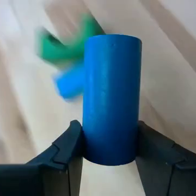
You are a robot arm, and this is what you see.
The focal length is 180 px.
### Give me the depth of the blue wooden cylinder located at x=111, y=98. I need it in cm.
8

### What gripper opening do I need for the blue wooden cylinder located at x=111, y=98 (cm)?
3

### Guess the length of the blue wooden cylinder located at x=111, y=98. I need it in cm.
6

